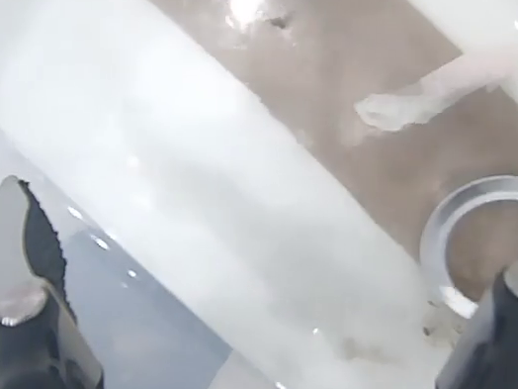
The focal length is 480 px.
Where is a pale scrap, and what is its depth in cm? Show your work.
Position in the image: (430, 97)
Edges: (365, 123), (515, 57)
Apparent size = √((515 - 365)² + (123 - 57)²) = 164 px
Physical size ≈ 5.1 cm
Distance = focal length × physical size / apparent size = 480 × 5.1 / 164 = 14.9 cm
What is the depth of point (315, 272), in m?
0.174
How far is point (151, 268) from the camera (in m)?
0.187
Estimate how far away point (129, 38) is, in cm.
17.1
